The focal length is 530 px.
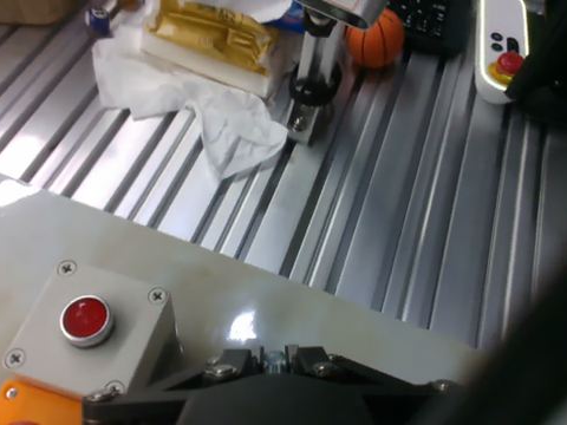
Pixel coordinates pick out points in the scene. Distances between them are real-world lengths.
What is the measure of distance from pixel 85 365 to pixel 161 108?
284 mm

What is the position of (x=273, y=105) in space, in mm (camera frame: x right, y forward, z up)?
(-10, 532, 107)

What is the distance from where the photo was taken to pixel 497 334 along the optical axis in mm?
428

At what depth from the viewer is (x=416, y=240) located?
1.540 feet

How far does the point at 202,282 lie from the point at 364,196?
0.17 meters

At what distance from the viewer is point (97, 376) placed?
0.984 ft

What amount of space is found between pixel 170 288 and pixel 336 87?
24.0 centimetres

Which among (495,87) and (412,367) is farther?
(495,87)

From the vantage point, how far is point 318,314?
1.376ft

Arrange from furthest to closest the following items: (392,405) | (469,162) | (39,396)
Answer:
(469,162) > (39,396) > (392,405)

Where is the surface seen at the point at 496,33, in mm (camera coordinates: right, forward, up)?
(232, 583, 195)

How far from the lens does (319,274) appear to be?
0.44 metres

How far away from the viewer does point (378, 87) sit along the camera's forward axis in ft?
1.86

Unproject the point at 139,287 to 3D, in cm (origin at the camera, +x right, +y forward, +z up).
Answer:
(-8.9, 33.1, -4.6)

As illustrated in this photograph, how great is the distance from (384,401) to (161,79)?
1.522 ft

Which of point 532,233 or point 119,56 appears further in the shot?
point 119,56

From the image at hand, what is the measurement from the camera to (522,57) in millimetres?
567

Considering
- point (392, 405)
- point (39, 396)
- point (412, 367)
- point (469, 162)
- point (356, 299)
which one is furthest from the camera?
point (469, 162)

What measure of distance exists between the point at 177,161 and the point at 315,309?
0.19 m

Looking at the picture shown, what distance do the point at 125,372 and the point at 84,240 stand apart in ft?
0.54

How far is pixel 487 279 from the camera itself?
1.496 feet

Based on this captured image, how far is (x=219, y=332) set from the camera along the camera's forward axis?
0.40 metres

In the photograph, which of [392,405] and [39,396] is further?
[39,396]
